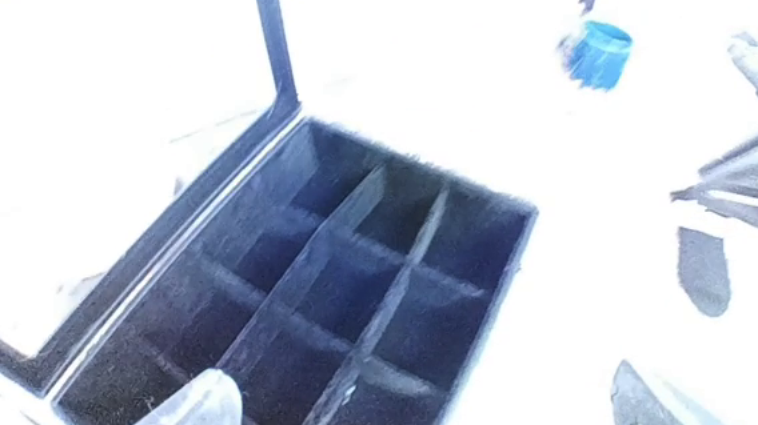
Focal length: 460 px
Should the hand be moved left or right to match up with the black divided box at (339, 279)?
Left
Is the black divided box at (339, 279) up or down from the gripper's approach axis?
Down
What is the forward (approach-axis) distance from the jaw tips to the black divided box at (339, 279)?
244 millimetres
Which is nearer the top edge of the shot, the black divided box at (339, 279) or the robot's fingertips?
The black divided box at (339, 279)
